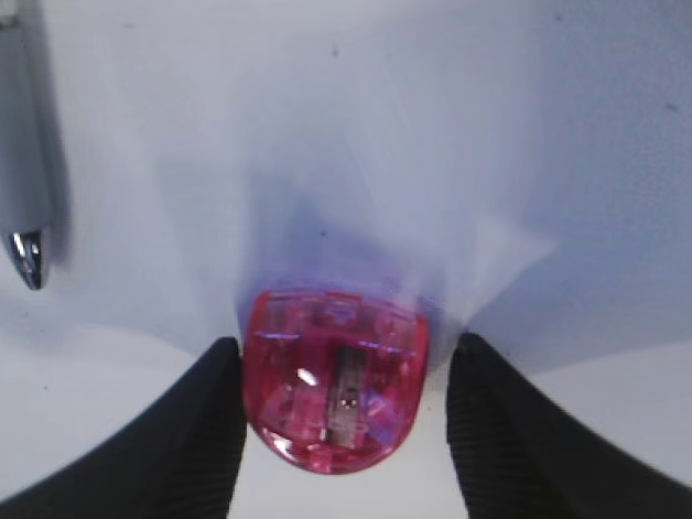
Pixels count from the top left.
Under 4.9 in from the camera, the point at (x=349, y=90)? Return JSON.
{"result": true}
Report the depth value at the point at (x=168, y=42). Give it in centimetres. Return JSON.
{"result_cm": 9.4}
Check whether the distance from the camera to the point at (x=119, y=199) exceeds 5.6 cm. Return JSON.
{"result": true}
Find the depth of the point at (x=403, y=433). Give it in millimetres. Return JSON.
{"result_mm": 114}
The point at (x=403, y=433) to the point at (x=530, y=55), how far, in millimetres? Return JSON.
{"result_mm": 76}
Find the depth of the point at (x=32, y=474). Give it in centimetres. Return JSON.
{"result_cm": 16.9}
